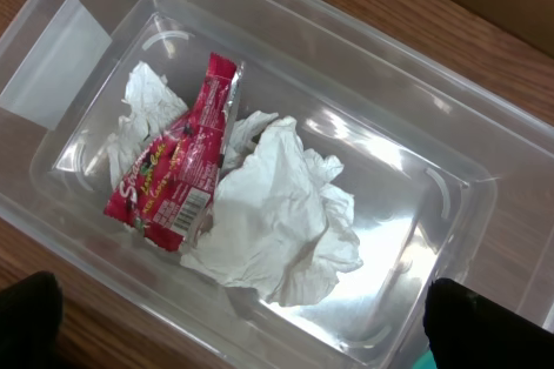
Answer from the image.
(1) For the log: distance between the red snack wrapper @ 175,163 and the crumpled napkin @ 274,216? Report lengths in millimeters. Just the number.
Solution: 78
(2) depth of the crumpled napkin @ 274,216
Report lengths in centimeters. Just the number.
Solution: 26.6
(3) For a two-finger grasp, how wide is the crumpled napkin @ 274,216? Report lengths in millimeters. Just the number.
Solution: 105
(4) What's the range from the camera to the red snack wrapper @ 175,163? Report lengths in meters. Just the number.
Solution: 0.267
